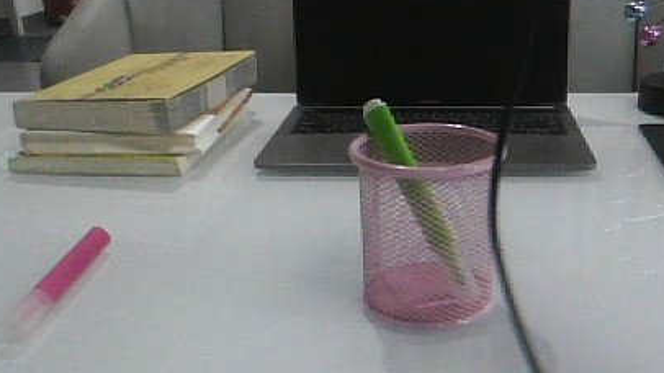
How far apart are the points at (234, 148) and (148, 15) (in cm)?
54.6
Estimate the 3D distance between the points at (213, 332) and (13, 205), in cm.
30.1
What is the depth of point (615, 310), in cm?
48.7
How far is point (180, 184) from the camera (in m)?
0.703
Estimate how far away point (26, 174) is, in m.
0.712
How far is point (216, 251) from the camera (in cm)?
56.9
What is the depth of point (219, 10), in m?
1.261
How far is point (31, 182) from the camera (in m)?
0.713
